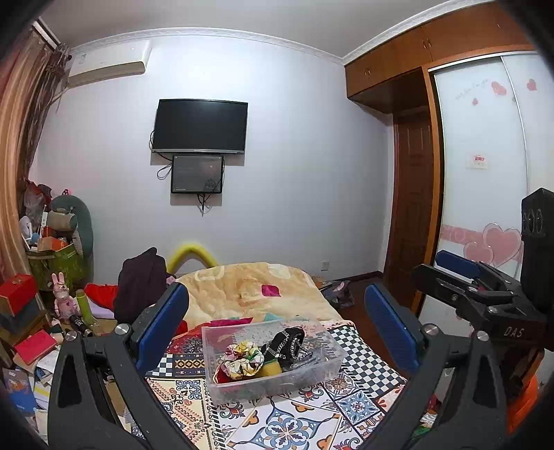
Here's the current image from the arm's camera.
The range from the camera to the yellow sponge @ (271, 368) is 0.30 m.
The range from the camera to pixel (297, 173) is 1.86 m.
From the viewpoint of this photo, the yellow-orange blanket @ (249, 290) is 0.92 m away.
